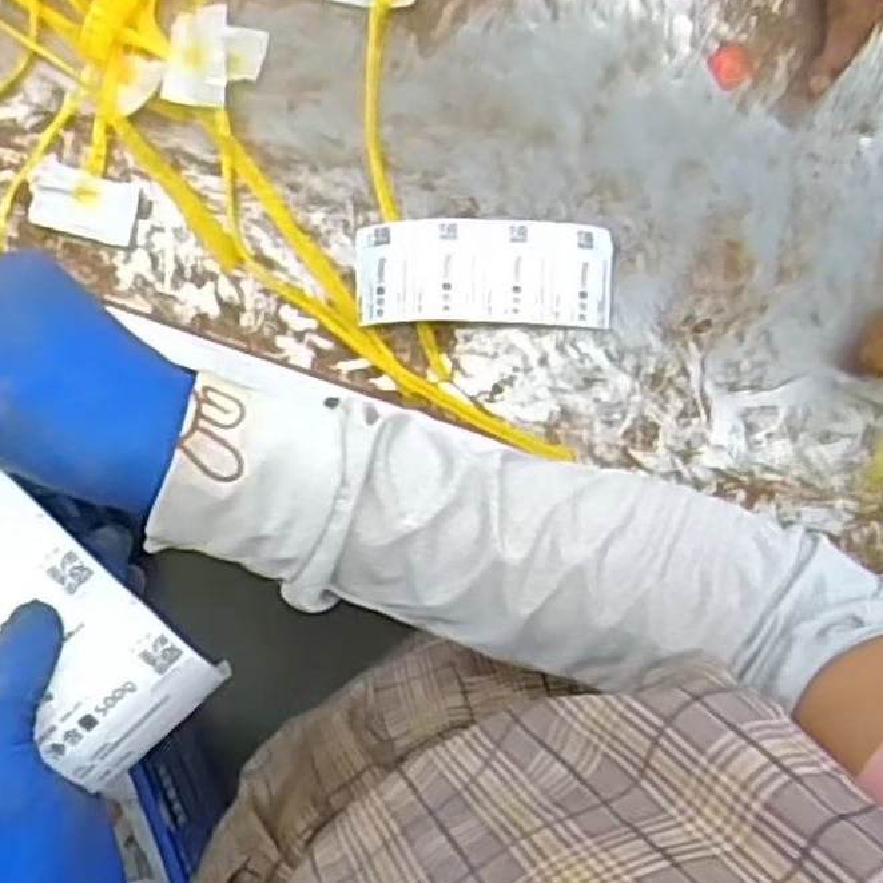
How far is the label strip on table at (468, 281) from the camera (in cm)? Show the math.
Edges: (354, 270), (612, 275)
Real size ≈ 15.1 cm
Apparent size = sqrt((612 - 354)^2 + (275 - 270)^2) = 258 px
Focal length ≈ 1010 px
Distance = focal length * real size / apparent size = 1010 * 15.1 / 258 = 59.1 cm
